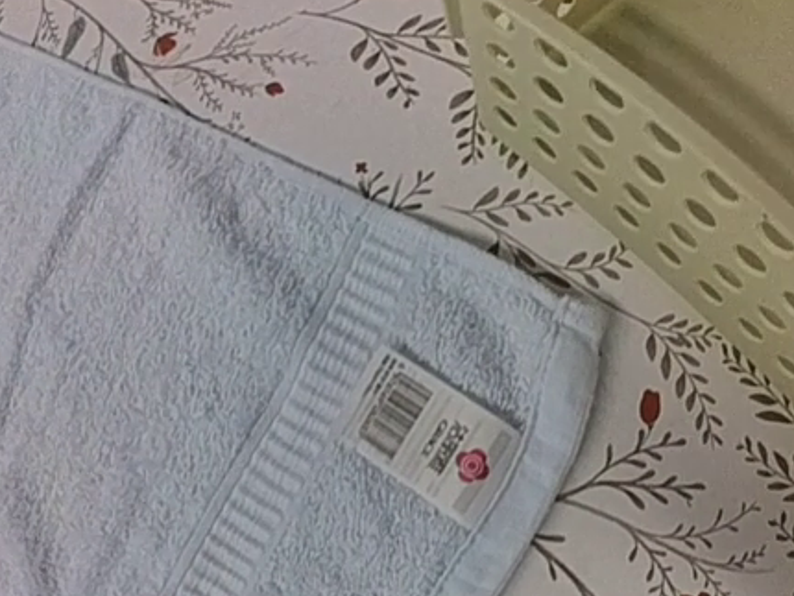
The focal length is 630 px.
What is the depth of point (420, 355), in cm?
18.2
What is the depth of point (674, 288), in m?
0.17
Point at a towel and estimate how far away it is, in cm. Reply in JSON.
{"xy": [161, 584], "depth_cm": 17.5}
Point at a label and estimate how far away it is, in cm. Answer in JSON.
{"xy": [420, 430], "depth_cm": 17.9}
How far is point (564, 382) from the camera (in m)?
0.18
